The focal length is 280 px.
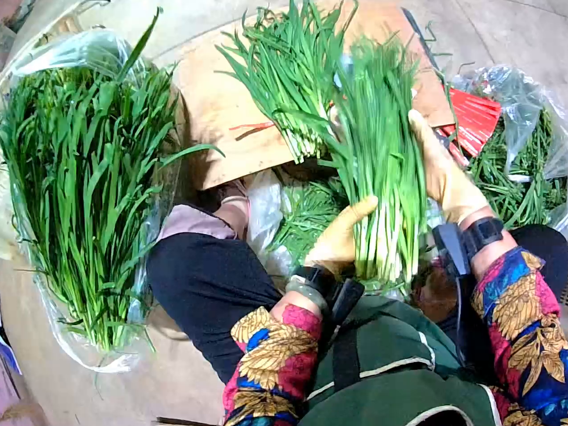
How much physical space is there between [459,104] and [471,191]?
0.334 meters

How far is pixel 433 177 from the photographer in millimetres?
340

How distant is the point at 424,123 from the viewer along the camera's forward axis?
1.137ft

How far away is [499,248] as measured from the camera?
25.5 cm

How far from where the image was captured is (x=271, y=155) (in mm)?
556

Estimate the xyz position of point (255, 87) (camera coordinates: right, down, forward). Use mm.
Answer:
(-70, -272, 553)

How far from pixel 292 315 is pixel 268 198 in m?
0.368

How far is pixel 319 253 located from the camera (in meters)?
0.399

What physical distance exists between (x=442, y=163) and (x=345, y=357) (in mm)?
291

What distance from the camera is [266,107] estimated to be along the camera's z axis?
1.789ft

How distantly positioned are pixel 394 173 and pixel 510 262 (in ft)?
0.672

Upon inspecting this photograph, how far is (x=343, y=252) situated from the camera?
1.302 ft

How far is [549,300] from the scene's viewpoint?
0.600ft

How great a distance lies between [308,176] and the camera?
0.726 metres

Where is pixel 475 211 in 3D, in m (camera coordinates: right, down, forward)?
(0.240, -0.006, 0.287)

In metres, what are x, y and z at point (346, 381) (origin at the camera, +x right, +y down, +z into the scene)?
(0.066, 0.193, 0.266)

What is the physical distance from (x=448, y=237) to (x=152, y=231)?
1.346ft

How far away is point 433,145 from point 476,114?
0.955 ft
